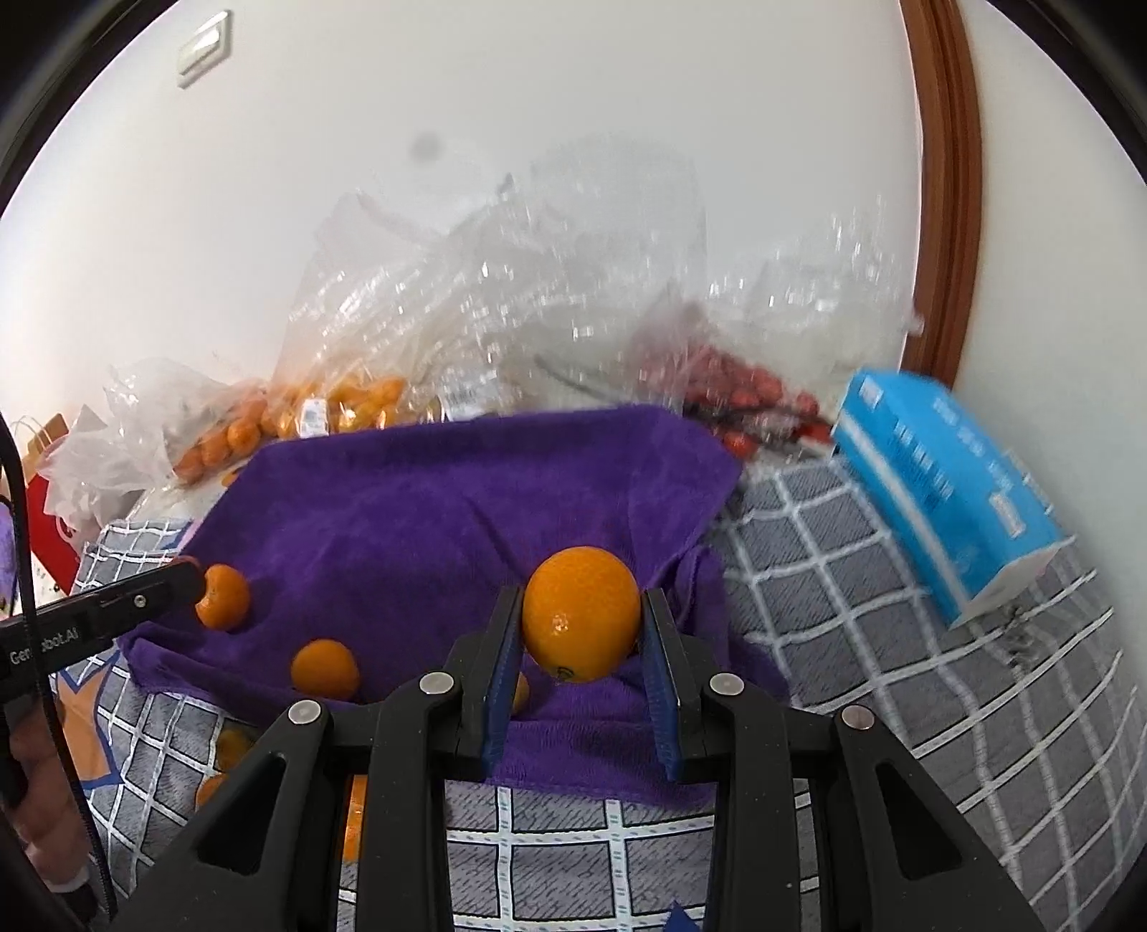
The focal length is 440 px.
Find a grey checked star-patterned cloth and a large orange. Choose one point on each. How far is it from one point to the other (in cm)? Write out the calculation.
Grey checked star-patterned cloth: pixel (599, 868), depth: about 11.6 cm
Large orange: pixel (583, 596), depth: about 10.3 cm
Gap in the image plane: about 11.1 cm
Depth gap = 11.6 - 10.3 = 1.3 cm
Distance = sqrt(gap in the image plane^2 + depth gap^2) = sqrt(11.1^2 + 1.3^2) = 11.2 cm
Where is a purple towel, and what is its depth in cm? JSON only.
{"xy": [380, 542], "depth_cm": 25.4}
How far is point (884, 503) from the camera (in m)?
0.214
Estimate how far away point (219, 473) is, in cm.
34.8
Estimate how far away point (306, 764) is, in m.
0.050
